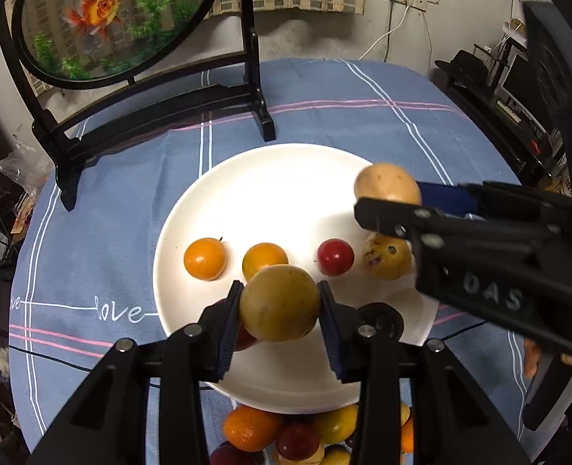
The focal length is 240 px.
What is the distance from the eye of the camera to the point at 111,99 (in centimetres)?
21.8

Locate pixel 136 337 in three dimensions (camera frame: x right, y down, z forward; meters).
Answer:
(-0.137, 0.099, 0.170)

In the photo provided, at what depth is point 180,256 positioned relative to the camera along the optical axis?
200 millimetres

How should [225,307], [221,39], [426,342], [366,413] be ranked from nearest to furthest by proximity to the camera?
1. [366,413]
2. [426,342]
3. [225,307]
4. [221,39]

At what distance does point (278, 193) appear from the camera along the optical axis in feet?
0.805

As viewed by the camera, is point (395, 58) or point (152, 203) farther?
point (395, 58)

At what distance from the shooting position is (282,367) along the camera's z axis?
166 millimetres

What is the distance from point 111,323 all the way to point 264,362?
156 millimetres

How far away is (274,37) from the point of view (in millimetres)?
694

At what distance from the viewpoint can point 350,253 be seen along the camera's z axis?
0.191m

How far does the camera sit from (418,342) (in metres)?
0.149

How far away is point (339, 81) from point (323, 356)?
0.427 meters

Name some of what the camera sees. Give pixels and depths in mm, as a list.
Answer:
- white plate (264,182): 246 mm
- spotted fruit (386,257): 181 mm
- blue cloth (356,105): 327 mm
- red fruit (335,257): 188 mm
- yellow fruit (280,303): 93 mm

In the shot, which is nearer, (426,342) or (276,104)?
(426,342)

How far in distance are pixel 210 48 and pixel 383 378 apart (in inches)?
40.64

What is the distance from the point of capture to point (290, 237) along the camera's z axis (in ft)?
0.733

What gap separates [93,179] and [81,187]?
0.105ft

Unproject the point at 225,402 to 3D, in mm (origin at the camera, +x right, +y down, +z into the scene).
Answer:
(-49, 145, 157)
